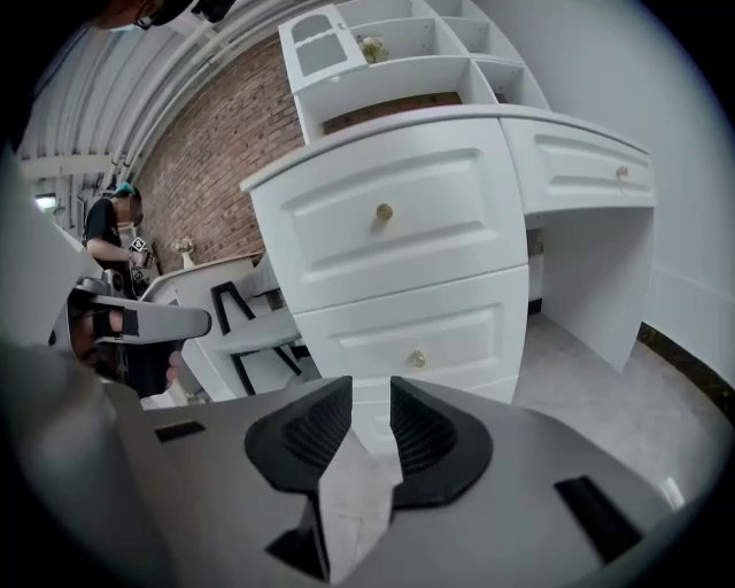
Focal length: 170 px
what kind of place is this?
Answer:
It's an indoor room with a brick-look wall, a shiny grey floor and exposed white beams or pipes overhead.
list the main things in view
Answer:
A white desk with drawers and shelves, a chair with black legs, flowers, a person in a dark top, part of another person's head at the top edge, a second gripper-like device on the left, and the black-tipped gripper in front.
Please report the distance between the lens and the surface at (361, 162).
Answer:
It's roughly 19.2 centimetres from the lens.
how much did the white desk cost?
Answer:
Can't tell the desk's price from the photo.
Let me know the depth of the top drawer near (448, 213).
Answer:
Close to 19.9 centimetres.
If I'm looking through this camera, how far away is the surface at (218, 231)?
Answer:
97.5 centimetres from the camera.
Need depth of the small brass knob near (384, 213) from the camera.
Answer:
It's roughly 18.8 centimetres from the lens.
